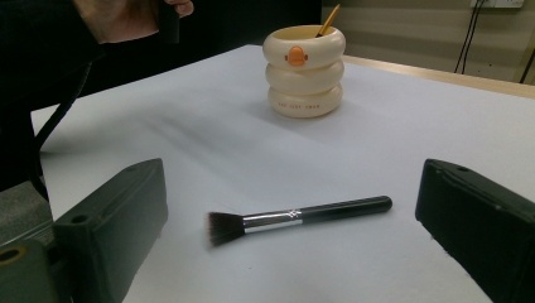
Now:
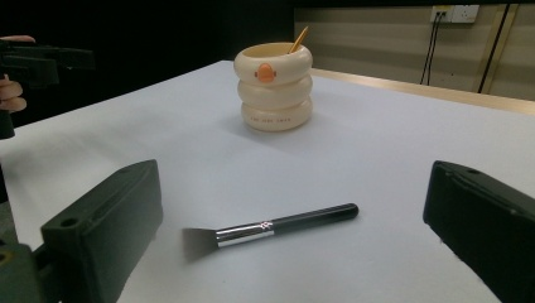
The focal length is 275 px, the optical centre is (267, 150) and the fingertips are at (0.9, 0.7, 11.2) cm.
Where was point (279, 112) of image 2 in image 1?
[308, 99]
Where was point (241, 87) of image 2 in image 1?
[269, 71]
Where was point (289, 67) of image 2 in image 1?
[321, 51]
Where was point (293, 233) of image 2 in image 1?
[321, 223]
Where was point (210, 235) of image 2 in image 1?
[236, 221]
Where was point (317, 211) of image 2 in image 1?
[348, 202]
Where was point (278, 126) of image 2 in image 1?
[306, 113]
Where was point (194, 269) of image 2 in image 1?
[219, 254]
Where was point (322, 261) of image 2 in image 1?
[352, 255]
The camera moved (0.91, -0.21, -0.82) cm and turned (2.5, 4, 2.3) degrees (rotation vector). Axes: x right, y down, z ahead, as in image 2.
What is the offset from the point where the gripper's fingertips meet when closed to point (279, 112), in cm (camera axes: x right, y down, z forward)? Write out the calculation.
In image 1: (308, 99)
Lens distortion: small
With the camera's turn undone = (308, 99) rotated by (-2.5, -4, -2.3) degrees = (287, 110)
Parallax in x = 287 - 279 = 8 px, too small to triangulate
Depth: about 35.2 cm
Right of the camera = (x - centre x) * depth / focal length = (279 - 267) * 35.2 / 275 = 1.5 cm
Down from the camera = (y - centre y) * depth / focal length = (112 - 150) * 35.2 / 275 = -4.9 cm
From the fingertips = (right, down, depth) - fingertips = (1.5, -4.9, 35.2) - (0.9, 0.7, 11.2) = (0.6, -5.6, 24.0) cm
Between the fingers? no
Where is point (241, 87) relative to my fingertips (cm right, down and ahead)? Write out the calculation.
In image 1: (269, 71)
Lens distortion: small
With the camera's turn undone = (269, 71) rotated by (-2.5, -4, -2.3) degrees = (247, 84)
Parallax in x = 247 - 241 = 6 px, too small to triangulate
Depth: about 36.1 cm
Right of the camera = (x - centre x) * depth / focal length = (241 - 267) * 36.1 / 275 = -3.4 cm
Down from the camera = (y - centre y) * depth / focal length = (87 - 150) * 36.1 / 275 = -8.3 cm
From the fingertips = (right, down, depth) - fingertips = (-3.4, -8.3, 36.1) - (0.9, 0.7, 11.2) = (-4.3, -9.0, 24.9) cm
Between the fingers? no
